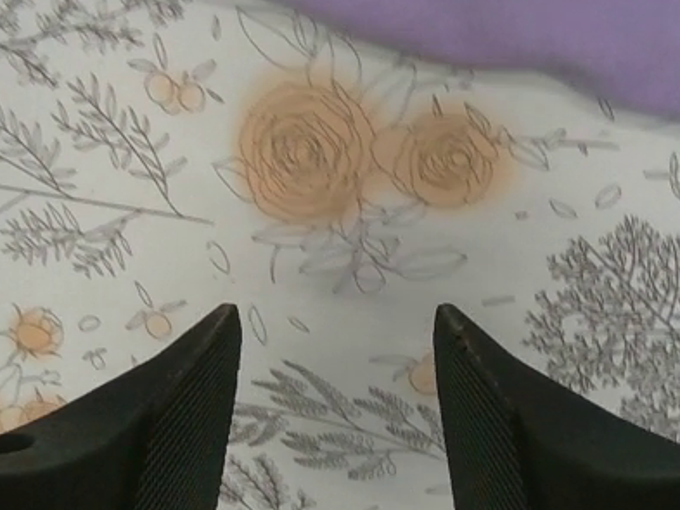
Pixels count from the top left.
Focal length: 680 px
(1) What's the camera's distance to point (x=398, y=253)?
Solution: approx. 200 mm
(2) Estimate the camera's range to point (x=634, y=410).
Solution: approx. 197 mm
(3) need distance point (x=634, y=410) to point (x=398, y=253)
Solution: approx. 82 mm
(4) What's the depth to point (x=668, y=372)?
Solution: approx. 192 mm
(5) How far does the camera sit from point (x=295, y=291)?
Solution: approx. 211 mm
